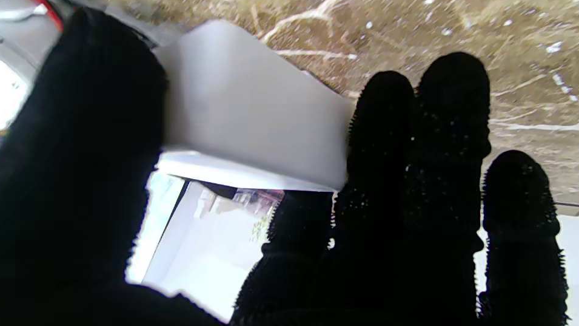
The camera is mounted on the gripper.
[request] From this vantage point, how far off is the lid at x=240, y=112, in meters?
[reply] 0.075 meters.
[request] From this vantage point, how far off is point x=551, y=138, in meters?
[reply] 0.269 meters.
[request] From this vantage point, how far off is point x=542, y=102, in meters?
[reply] 0.226 meters.
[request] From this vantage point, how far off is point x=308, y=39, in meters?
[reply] 0.252 meters.
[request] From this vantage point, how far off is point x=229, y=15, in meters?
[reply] 0.259 meters.
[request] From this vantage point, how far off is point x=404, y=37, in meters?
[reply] 0.212 meters.
